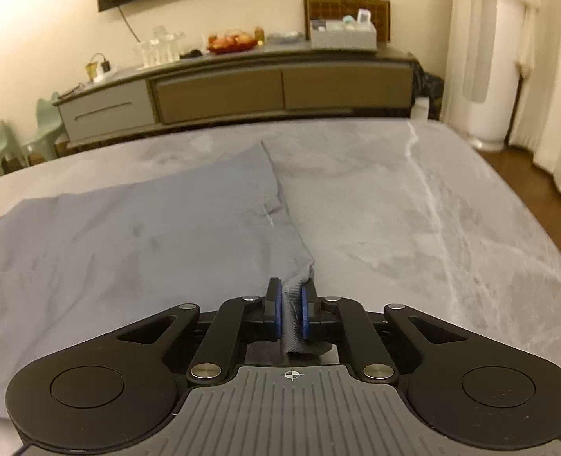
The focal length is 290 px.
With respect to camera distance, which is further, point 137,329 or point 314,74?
point 314,74

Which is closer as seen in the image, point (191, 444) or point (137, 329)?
point (191, 444)

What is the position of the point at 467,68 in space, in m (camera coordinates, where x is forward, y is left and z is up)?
(1.036, -0.883, 0.765)

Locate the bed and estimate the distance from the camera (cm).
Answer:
(426, 216), 22.3 cm

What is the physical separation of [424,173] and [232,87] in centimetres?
108.3

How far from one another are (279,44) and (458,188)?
1.274m

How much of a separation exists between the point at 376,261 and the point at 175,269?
0.442 feet

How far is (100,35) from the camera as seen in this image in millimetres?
1198

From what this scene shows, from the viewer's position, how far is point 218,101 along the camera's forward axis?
117.8 cm

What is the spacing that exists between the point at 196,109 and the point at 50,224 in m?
1.117

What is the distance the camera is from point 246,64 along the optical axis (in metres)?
1.094

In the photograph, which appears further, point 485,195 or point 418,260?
point 485,195

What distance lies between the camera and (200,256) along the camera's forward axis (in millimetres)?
184

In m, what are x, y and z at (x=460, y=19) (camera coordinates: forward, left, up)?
(0.923, -0.836, 0.990)

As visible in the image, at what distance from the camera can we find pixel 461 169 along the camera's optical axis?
0.275 meters

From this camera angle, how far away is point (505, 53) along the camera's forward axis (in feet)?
2.857

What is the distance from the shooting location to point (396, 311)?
85mm

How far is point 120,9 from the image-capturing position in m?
1.116
